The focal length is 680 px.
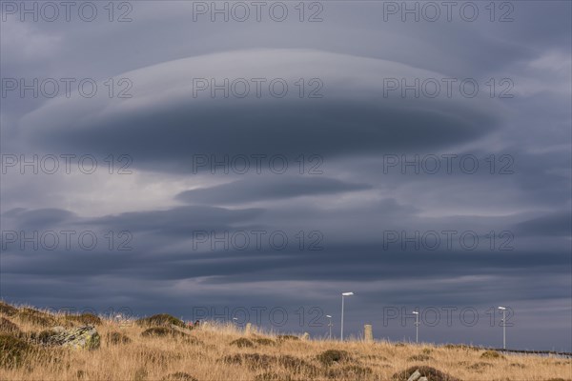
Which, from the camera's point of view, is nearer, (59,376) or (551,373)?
(59,376)

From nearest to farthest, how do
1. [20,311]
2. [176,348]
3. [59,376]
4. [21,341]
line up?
1. [59,376]
2. [21,341]
3. [176,348]
4. [20,311]

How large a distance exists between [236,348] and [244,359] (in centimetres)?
619

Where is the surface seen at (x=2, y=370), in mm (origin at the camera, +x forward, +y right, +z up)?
(16328, -6840, -4334)

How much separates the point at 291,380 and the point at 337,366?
5250mm

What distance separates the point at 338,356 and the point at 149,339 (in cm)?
739

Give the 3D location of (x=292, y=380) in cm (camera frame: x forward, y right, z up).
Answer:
(1839, 17, -517)

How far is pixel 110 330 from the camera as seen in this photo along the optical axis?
28.1 m

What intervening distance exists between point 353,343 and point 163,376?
19.9 m

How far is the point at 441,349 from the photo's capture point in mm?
38250

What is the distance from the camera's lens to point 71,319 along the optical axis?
31.4 meters

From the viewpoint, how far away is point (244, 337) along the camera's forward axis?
31438mm

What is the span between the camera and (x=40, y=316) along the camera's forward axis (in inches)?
1145

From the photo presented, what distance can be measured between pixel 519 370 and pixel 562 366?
15.6ft

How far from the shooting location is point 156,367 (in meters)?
18.7

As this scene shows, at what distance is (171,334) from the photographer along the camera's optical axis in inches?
1109

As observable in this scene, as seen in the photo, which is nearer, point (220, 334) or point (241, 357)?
point (241, 357)

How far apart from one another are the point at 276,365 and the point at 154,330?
9.57 metres

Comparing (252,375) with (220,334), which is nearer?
(252,375)

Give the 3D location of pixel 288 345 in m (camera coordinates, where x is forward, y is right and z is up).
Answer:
(30.66, 0.11, -7.01)

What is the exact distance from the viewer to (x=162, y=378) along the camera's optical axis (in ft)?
54.2

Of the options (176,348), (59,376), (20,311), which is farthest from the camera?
(20,311)

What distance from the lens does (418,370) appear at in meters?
20.8
